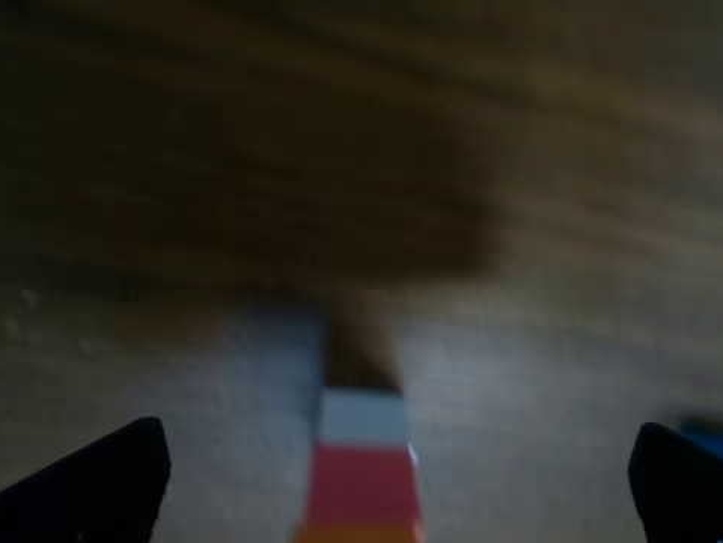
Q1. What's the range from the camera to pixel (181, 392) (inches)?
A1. 6.0 inches.

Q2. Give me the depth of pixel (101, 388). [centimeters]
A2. 15.0 centimeters.

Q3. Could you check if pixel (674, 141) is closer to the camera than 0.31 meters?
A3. Yes.

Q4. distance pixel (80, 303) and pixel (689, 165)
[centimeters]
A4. 17.8 centimeters.

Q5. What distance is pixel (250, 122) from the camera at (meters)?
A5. 0.129 meters.

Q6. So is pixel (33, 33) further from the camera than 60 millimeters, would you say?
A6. Yes.

